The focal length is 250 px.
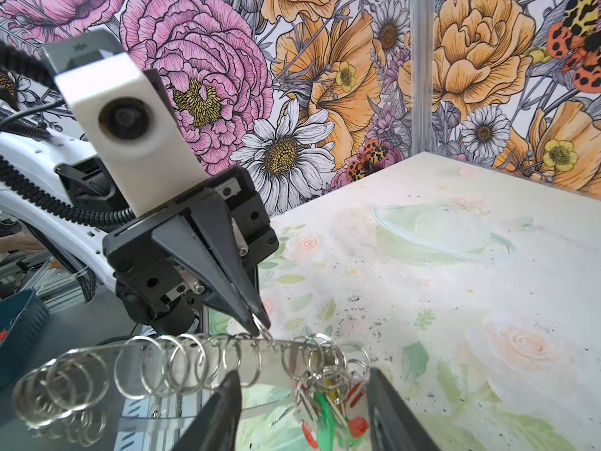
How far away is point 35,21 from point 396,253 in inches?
29.61

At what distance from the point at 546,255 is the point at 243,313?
1.560 ft

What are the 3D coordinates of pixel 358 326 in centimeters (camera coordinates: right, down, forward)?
(8.5, 14.0, 36.4)

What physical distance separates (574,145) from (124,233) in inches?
28.35

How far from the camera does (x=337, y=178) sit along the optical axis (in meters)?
0.792

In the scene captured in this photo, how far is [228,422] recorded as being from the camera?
72 millimetres

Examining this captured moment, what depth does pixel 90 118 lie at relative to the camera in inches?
4.16

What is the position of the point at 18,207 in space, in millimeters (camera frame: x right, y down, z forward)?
(-373, -22, 340)

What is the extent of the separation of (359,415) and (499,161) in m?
0.726

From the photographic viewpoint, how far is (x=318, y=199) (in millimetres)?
717

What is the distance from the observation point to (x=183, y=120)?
0.601 meters

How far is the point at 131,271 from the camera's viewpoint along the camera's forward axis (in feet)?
0.499

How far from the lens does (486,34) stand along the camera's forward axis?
1.851 ft

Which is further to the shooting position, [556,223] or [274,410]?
[556,223]

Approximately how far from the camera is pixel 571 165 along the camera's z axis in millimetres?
493

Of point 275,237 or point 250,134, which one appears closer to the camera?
point 275,237

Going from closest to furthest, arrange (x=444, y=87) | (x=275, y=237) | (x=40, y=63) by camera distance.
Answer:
(x=40, y=63) → (x=275, y=237) → (x=444, y=87)
